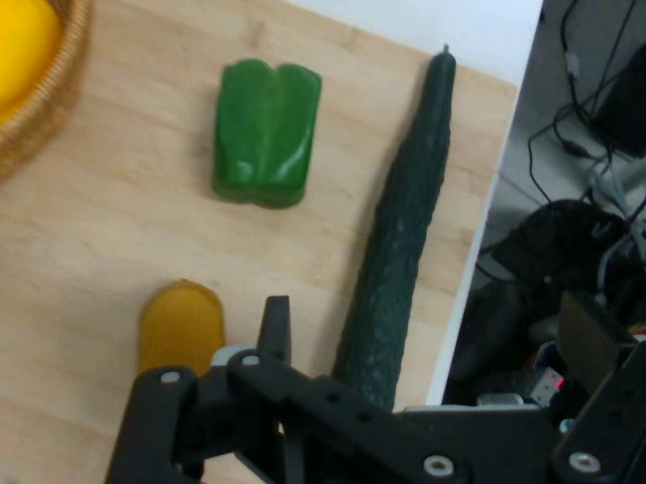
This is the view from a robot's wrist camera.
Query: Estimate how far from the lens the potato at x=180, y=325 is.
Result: 31.8 centimetres
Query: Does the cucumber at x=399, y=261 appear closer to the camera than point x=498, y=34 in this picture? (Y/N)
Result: Y
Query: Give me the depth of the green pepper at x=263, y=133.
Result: 34.6 centimetres
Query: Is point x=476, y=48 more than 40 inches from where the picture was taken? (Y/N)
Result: N
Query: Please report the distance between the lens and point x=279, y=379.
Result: 12.9 centimetres
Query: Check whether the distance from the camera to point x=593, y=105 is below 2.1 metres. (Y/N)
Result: Y
